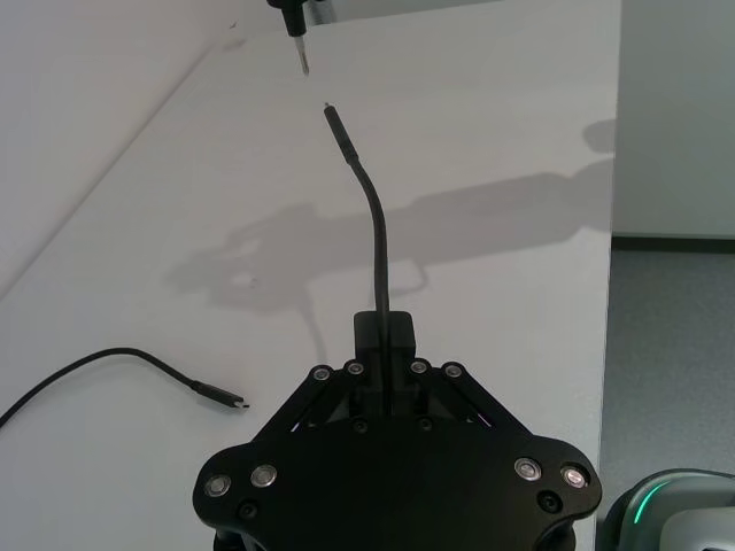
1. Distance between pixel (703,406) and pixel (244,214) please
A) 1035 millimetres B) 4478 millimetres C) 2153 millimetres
A) 1035 millimetres
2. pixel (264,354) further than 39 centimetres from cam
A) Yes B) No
B) No
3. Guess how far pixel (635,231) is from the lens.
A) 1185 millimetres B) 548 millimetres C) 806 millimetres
A) 1185 millimetres
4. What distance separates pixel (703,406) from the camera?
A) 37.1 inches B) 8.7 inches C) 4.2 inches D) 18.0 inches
A) 37.1 inches
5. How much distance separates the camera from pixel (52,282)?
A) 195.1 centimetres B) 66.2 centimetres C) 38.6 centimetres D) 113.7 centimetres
C) 38.6 centimetres
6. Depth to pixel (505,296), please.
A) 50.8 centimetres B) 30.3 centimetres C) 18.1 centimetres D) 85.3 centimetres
B) 30.3 centimetres
